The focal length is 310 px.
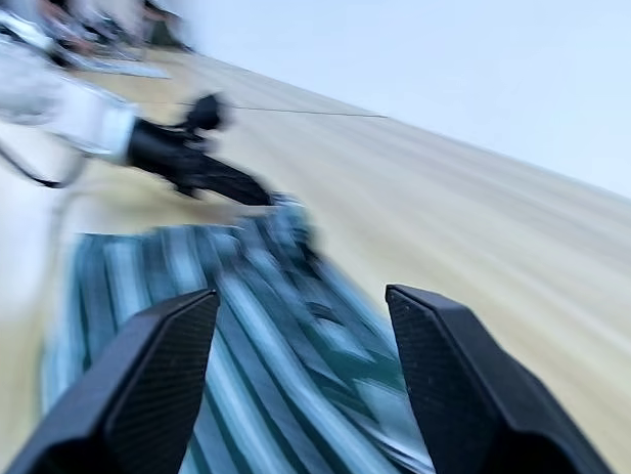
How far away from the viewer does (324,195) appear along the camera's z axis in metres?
0.405

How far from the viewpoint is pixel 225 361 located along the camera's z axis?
17.9 cm

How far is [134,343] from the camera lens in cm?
6.2

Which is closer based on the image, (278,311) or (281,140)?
(278,311)

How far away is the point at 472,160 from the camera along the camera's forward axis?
2.082ft

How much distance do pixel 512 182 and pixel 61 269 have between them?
2.095ft

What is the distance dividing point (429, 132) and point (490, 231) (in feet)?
1.484

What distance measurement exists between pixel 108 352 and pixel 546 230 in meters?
0.483

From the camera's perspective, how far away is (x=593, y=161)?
1.782ft

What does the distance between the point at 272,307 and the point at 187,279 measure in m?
0.068

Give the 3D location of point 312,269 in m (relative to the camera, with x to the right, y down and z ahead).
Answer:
(-0.003, 0.028, 0.263)

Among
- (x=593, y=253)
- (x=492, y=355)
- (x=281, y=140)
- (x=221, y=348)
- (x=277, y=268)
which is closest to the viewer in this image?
(x=492, y=355)

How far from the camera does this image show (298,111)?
30.89 inches

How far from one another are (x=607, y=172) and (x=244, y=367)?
0.668 metres

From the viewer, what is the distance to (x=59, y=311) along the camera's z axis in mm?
199

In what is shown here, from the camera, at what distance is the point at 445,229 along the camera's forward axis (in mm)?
369

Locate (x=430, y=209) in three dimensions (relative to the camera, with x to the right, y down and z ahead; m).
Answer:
(0.150, -0.036, 0.410)

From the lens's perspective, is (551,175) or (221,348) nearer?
(221,348)

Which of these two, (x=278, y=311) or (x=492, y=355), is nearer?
(x=492, y=355)

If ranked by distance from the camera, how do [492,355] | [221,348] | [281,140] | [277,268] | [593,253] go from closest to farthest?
[492,355]
[221,348]
[277,268]
[593,253]
[281,140]

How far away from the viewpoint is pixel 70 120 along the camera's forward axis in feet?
0.934

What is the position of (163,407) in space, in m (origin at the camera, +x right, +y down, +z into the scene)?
(-0.033, 0.037, 0.064)

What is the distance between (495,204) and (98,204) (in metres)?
0.503
